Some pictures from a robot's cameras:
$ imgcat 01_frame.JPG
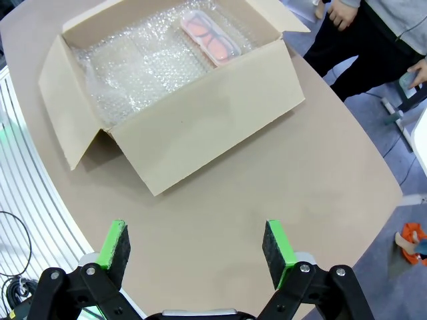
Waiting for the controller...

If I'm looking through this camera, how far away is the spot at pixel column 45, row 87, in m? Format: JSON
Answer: {"result_m": 0.39}
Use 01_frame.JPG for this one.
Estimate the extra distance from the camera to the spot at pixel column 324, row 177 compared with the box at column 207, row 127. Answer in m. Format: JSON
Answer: {"result_m": 0.07}
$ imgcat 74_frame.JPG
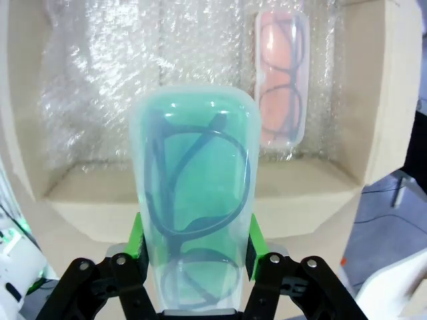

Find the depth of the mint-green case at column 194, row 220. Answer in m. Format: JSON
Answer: {"result_m": 0.11}
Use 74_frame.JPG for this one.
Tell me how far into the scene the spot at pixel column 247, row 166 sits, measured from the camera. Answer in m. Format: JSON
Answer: {"result_m": 0.11}
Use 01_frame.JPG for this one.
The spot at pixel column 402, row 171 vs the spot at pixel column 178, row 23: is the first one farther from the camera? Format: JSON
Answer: {"result": true}
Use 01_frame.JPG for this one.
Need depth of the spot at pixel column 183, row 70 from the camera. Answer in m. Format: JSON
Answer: {"result_m": 0.46}
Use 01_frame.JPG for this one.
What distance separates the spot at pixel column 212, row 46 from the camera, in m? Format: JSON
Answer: {"result_m": 0.45}
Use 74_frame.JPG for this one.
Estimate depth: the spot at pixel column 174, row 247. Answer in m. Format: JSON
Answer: {"result_m": 0.12}
